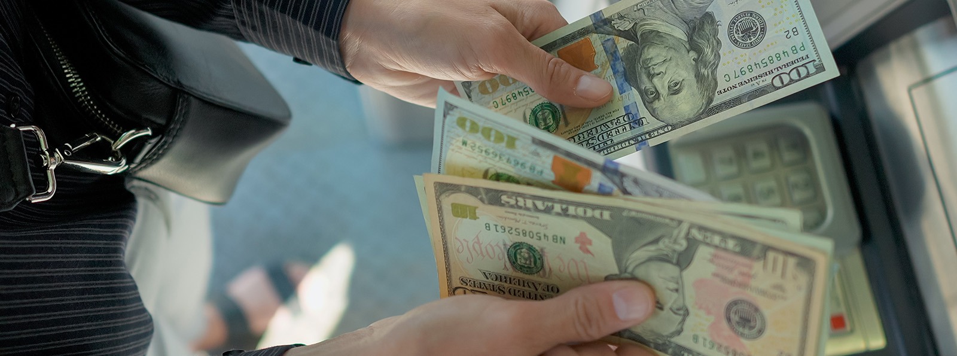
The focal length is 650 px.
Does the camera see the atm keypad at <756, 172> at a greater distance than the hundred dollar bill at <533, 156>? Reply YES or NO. YES
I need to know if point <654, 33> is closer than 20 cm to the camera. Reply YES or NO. NO
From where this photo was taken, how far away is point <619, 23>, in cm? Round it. 30 cm
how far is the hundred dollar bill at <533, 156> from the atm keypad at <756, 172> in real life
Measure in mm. 126 mm
